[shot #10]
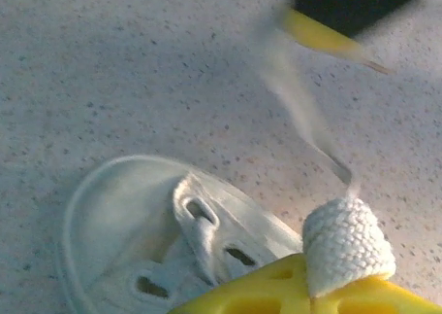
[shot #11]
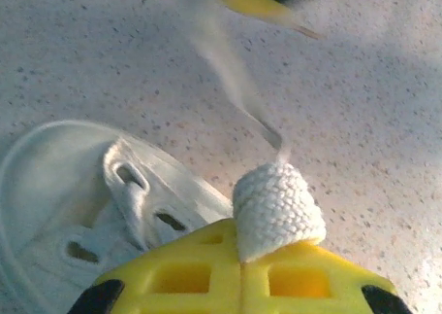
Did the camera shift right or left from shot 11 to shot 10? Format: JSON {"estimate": "left"}
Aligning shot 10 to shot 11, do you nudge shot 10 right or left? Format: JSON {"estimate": "left"}
